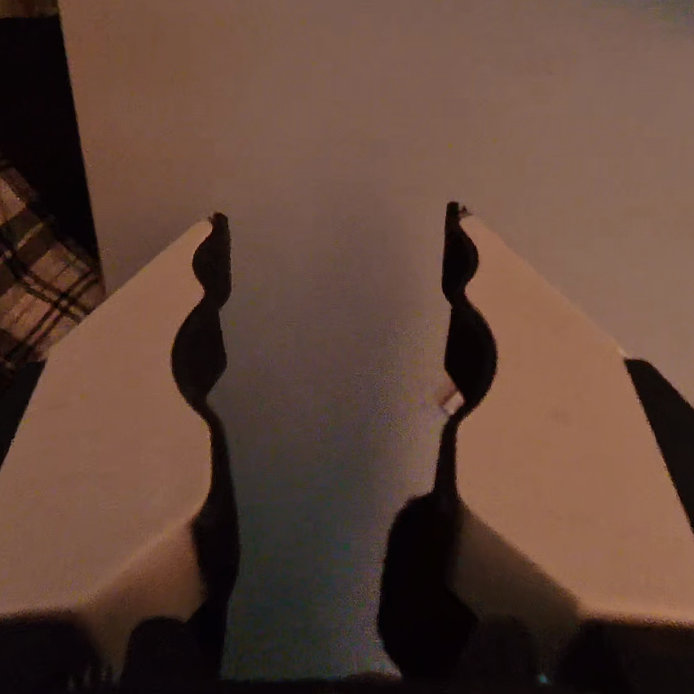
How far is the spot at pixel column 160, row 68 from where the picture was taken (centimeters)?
Approx. 18.5 centimeters.
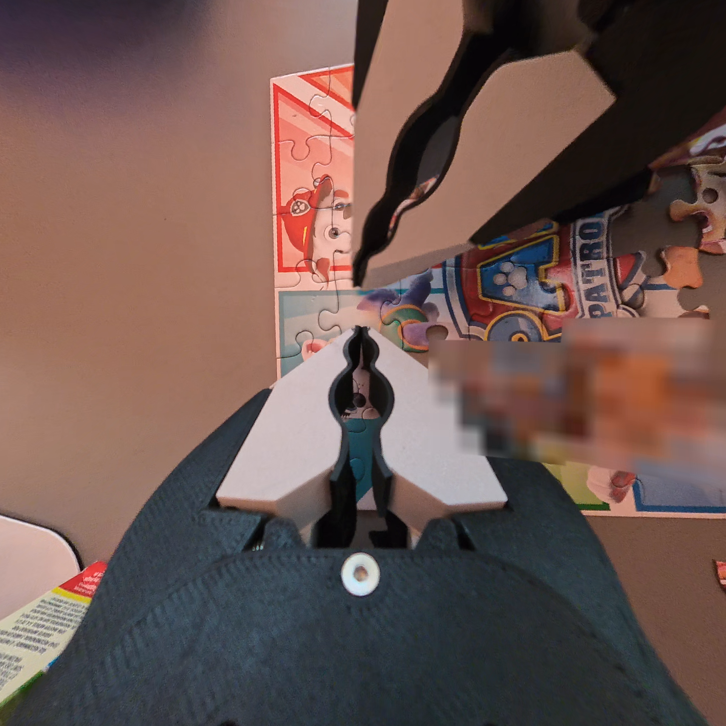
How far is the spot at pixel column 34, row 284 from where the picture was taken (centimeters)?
Approx. 18.5 centimeters.
